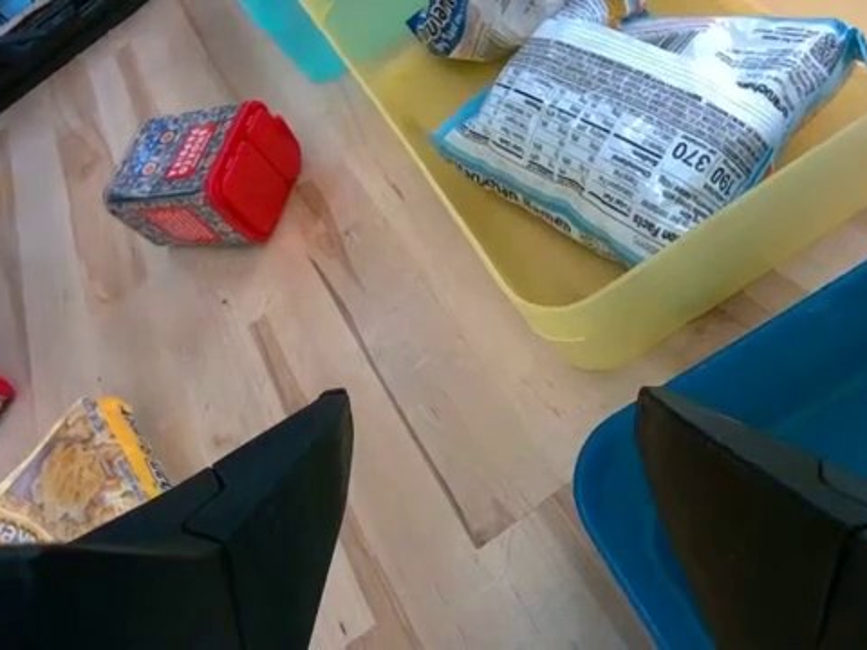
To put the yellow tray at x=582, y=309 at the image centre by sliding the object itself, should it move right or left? left
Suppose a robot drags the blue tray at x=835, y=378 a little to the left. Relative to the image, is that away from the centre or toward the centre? toward the centre
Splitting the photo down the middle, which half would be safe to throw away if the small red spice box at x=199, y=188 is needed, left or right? right
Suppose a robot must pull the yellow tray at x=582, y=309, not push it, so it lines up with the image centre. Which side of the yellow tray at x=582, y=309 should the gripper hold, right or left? left
